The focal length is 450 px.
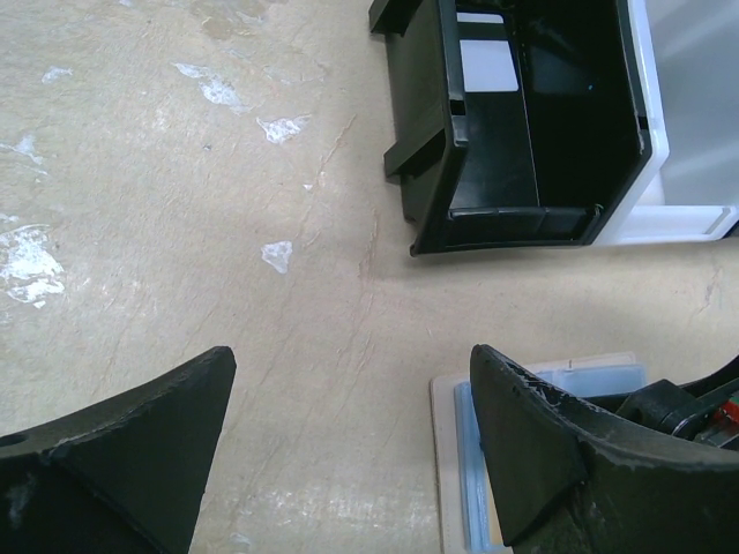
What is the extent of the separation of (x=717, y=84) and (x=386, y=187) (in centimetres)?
23.8

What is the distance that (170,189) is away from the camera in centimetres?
22.2

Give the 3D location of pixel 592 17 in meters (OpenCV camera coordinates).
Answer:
(0.123, -0.148, 0.250)

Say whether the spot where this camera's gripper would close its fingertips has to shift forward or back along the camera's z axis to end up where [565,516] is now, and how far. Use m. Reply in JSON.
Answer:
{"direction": "back", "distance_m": 0.071}

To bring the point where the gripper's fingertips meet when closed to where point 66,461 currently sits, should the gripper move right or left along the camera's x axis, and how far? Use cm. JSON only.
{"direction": "left", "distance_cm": 3.8}

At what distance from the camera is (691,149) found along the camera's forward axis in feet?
1.015

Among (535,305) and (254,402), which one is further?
(535,305)

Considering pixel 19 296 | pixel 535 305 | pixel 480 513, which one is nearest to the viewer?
pixel 19 296

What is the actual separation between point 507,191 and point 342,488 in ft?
0.672

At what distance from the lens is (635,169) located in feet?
0.769

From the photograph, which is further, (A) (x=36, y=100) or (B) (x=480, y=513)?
(B) (x=480, y=513)

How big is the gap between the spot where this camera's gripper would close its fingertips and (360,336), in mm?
100

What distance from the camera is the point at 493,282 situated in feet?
0.924

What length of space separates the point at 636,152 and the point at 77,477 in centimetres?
26.2

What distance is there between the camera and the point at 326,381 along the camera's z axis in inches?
9.41

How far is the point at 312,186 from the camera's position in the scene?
24.8 cm

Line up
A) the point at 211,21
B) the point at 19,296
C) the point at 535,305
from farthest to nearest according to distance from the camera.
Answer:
the point at 535,305, the point at 211,21, the point at 19,296

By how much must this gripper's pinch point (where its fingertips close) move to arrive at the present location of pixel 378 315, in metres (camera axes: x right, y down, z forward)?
(0.010, -0.005, 0.105)

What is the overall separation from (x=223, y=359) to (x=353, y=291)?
120mm

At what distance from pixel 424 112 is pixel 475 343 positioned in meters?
0.137

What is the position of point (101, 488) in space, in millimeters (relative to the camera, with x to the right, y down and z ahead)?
(-46, 35, 74)

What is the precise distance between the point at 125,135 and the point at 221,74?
0.059 m

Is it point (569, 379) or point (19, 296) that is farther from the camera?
point (569, 379)

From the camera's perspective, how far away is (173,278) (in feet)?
0.717

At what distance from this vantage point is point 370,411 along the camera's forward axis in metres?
0.246

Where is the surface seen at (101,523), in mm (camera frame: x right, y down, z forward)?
(-46, 41, 75)

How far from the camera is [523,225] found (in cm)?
24.5
